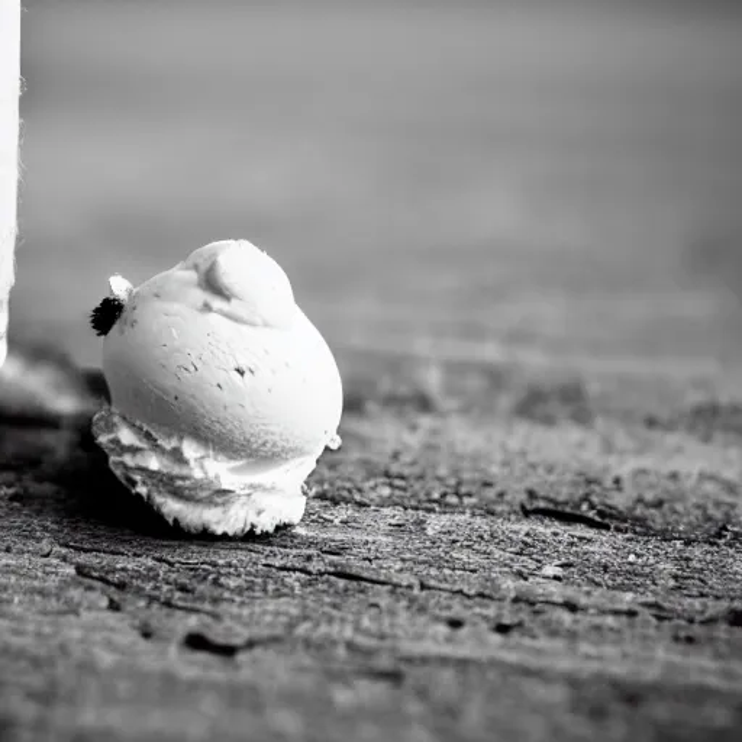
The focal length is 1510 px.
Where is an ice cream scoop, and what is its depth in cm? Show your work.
Position in the image: (216, 392)
Edges: (193, 252), (242, 531)
Size in the image = √((242 − 193)² + (531 − 252)²) = 283 px
Actual size ≈ 6.2 cm
Depth = focal length × actual size / size in the image = 1510 × 6.2 / 283 = 33.1 cm
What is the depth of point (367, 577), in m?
0.316
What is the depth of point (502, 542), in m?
0.343
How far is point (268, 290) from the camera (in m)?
0.329
